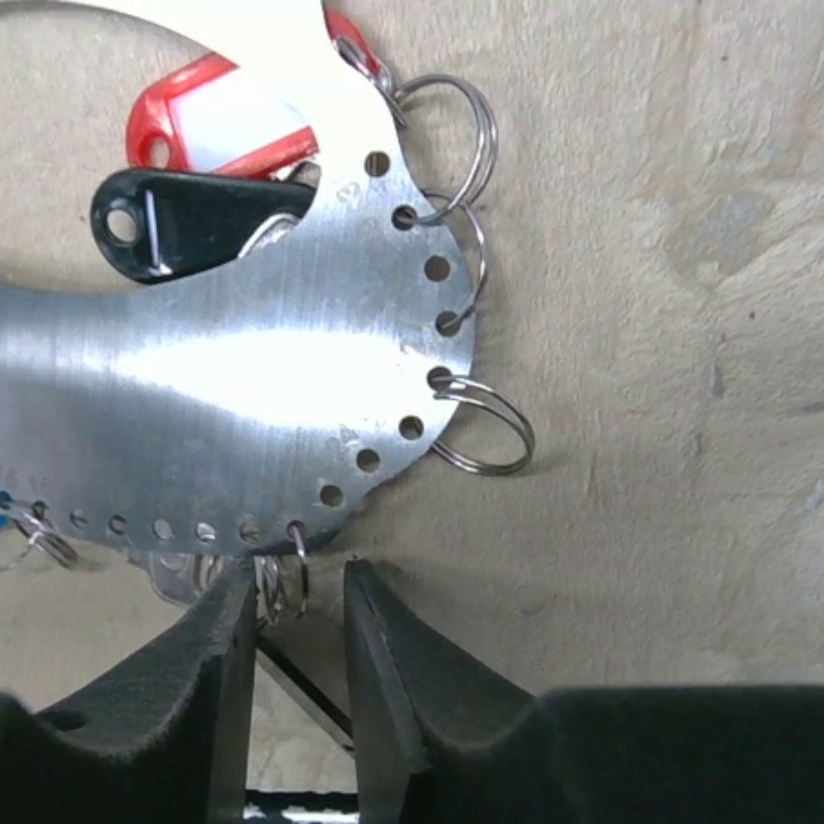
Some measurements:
Q1. Where in the image can you see the worktop?
A1. [801, 366]

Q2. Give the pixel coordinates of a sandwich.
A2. Sandwich not found.

Q3. Find a black key tag and give the pixel.
A3. [190, 215]

